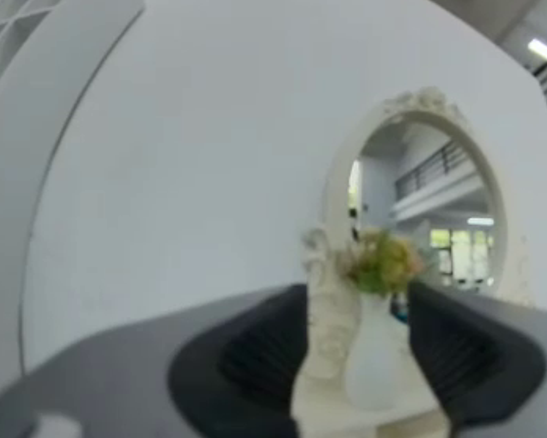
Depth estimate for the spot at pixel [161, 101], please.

Roughly 62.1 centimeters

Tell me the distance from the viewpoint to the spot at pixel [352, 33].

Roughly 63.4 centimeters

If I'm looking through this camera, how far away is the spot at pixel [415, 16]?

Roughly 65.6 centimeters

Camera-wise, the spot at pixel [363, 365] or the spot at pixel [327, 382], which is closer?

The spot at pixel [363, 365]

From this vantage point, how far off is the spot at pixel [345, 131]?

Roughly 56.2 centimeters

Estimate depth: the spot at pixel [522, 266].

Roughly 41.1 centimeters

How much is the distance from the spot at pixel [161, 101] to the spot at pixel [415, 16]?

Roughly 106.1 centimeters

